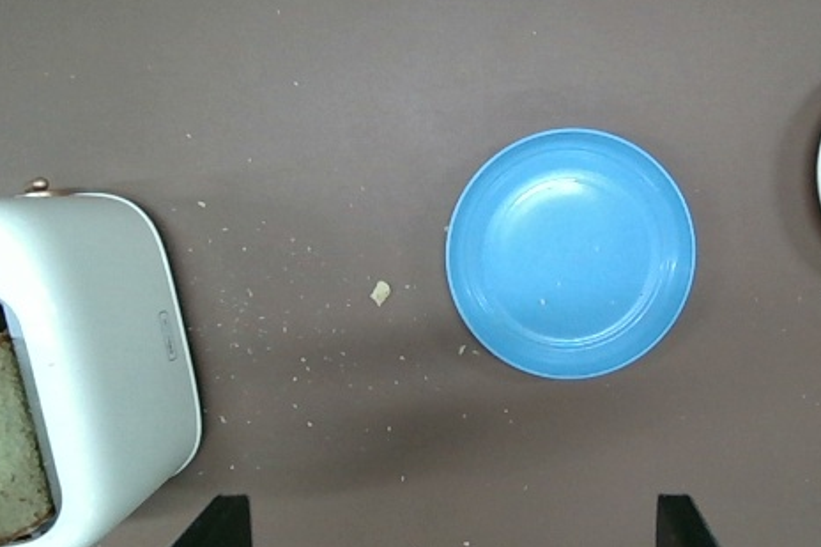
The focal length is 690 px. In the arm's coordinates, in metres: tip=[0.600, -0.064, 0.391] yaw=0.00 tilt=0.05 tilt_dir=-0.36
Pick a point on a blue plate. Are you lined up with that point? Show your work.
Blue plate: at (570, 252)
Spot straight below the gripper: (465, 278)
Offset right in the image ≈ 0.085 m
Offset up in the image ≈ 0.018 m
Image right, in the arm's axes = (cos(yaw), sin(yaw)) = (cos(0.00), sin(0.00)) = (1.000, 0.000)
Image up, in the arm's axes = (-sin(yaw), cos(yaw)) = (0.000, 1.000)
Move = offset right * image right + offset up * image up = 0.085 * (1.000, 0.000) + 0.018 * (0.000, 1.000) = (0.085, 0.018) m
Goal = tip + move = (0.600, -0.064) + (0.085, 0.018) = (0.685, -0.046) m
Distance to move = sqrt(0.085^2 + 0.018^2) = 0.087 m
Lined up (within 0.02 m)? 0.087 >= 0.02, so no
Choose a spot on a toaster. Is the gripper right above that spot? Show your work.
Toaster: at (87, 365)
Spot straight below the gripper: (465, 278)
Offset right in the image ≈ -0.224 m
Offset up in the image ≈ -0.028 m
Image right, in the arm's axes = (cos(yaw), sin(yaw)) = (cos(0.00), sin(0.00)) = (1.000, 0.000)
Image up, in the arm's axes = (-sin(yaw), cos(yaw)) = (0.000, 1.000)
Move = offset right * image right + offset up * image up = -0.224 * (1.000, 0.000) + (-0.028) * (0.000, 1.000) = (-0.224, -0.028) m
Goal = tip + move = (0.600, -0.064) + (-0.224, -0.028) = (0.376, -0.092) m
Distance to move = sqrt((-0.224)^2 + (-0.028)^2) = 0.226 m
Lined up (within 0.02 m)? 0.226 >= 0.02, so no
